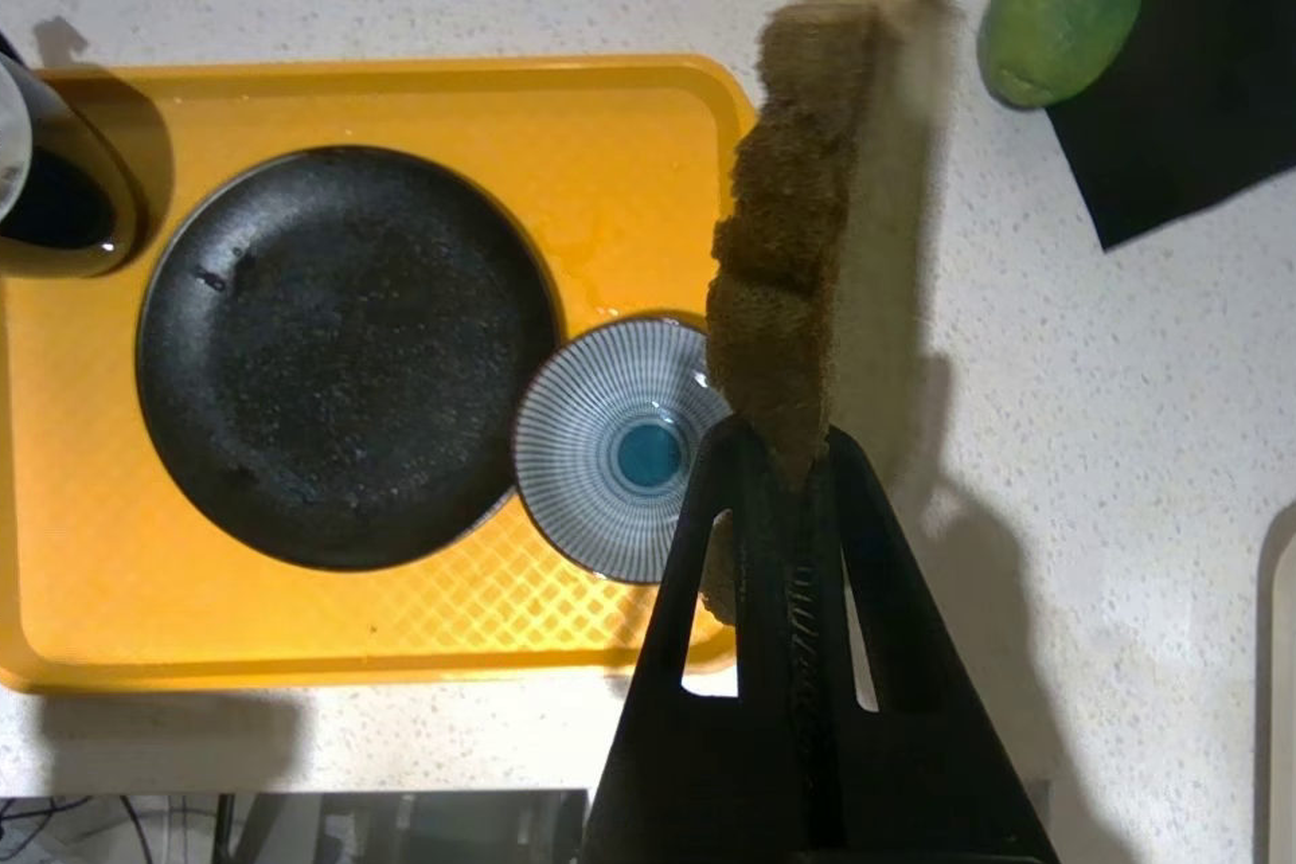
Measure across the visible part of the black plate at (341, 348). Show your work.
True size ~ 20.4 cm
Endpoints: (276, 557), (403, 154)
Size in the image = sqrt((403 - 276)**2 + (557 - 154)**2) = 423 px
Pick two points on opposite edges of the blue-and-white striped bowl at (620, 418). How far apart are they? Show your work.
True size ~ 11.3 cm
Endpoints: (564, 554), (663, 317)
Size in the image = sqrt((663 - 564)**2 + (554 - 317)**2) = 257 px
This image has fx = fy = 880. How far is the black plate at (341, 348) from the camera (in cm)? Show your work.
Distance = focal length * true size / size in the image = 880 * 20.4 / 423 = 42.4 cm
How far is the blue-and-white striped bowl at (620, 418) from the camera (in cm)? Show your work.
Distance = focal length * true size / size in the image = 880 * 11.3 / 257 = 38.7 cm
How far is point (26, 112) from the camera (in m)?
0.34
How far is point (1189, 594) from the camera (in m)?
0.45
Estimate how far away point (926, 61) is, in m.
0.44
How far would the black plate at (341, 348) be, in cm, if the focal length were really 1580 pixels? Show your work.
Distance = focal length * true size / size in the image = 1580 * 20.4 / 423 = 76.2 cm
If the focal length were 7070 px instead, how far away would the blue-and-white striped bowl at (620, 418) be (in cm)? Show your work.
Distance = focal length * true size / size in the image = 7070 * 11.3 / 257 = 310.9 cm
